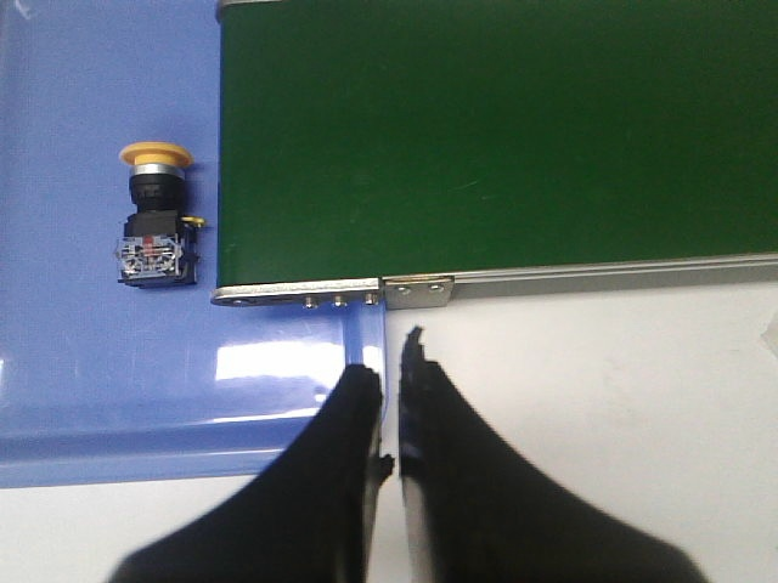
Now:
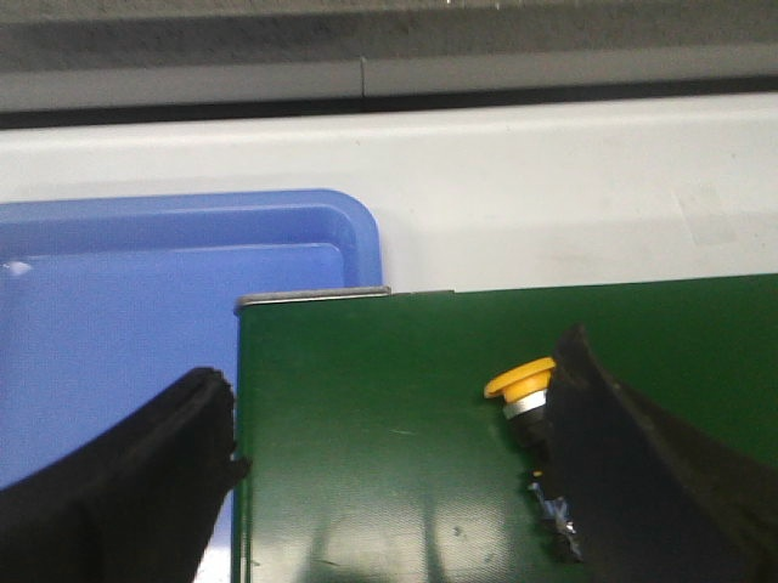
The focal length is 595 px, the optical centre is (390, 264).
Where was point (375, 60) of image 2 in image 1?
out of view
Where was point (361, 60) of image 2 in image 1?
out of view
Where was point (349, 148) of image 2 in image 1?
out of view
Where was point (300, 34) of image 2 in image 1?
out of view
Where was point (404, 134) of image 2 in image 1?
out of view
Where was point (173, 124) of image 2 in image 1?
out of view
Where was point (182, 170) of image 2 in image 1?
out of view
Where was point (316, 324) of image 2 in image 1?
[295, 23]
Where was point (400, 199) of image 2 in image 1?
out of view
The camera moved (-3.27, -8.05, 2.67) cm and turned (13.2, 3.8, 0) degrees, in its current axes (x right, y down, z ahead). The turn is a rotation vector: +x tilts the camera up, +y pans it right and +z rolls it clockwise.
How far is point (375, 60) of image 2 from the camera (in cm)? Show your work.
Same point in image 1: out of view, so can't triangulate
Estimated depth: about 39.4 cm
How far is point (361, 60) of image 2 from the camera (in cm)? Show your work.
Same point in image 1: out of view, so can't triangulate
Estimated depth: about 39.3 cm
